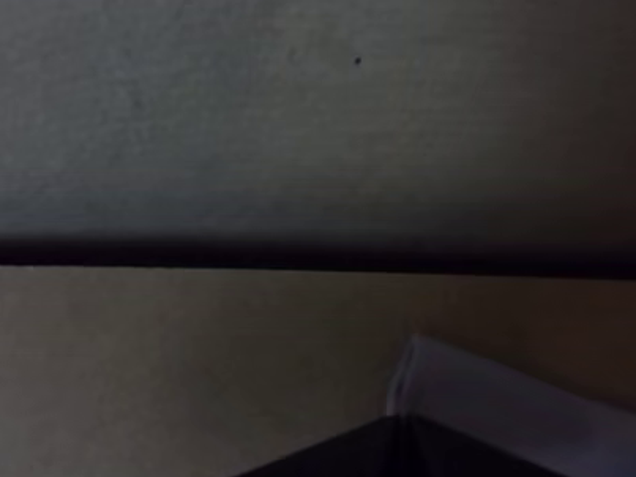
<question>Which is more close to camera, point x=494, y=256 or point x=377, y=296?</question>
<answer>Point x=377, y=296.</answer>
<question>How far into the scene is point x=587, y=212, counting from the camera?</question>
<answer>0.144 meters.</answer>
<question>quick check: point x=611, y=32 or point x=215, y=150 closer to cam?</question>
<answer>Point x=611, y=32.</answer>
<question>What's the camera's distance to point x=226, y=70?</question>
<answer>0.115 meters.</answer>
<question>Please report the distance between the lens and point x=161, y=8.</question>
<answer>0.102 meters.</answer>
